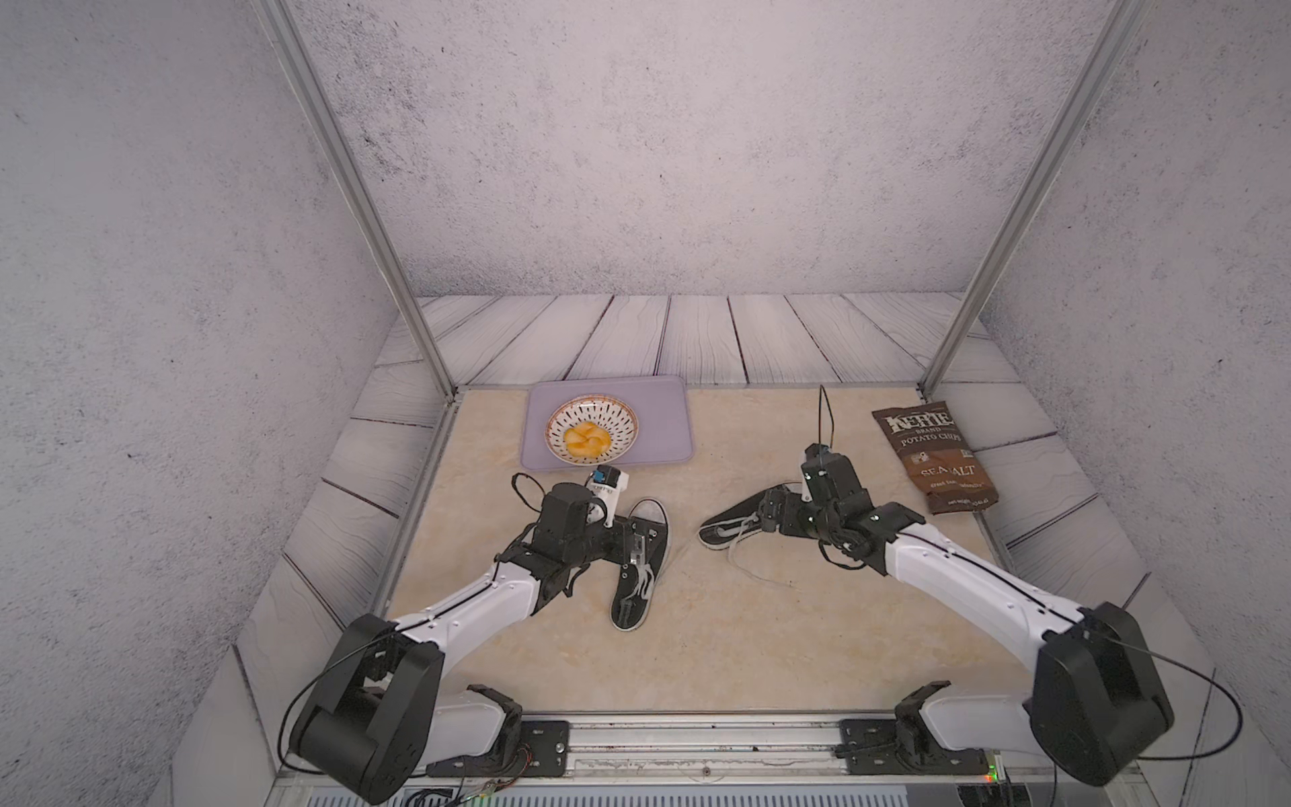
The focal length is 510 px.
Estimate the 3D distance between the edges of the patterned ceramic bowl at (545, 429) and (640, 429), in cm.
21.0
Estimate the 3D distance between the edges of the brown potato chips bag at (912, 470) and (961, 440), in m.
0.146
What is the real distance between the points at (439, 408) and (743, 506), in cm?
78.2
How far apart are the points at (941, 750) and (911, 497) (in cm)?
51.1
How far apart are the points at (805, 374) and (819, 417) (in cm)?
60.6
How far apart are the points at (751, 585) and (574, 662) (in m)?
0.330
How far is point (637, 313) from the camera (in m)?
1.110
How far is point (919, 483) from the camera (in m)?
1.043
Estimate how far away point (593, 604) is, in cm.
89.1
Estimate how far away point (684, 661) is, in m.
0.832
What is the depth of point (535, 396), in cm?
121.1
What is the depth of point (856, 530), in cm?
61.7
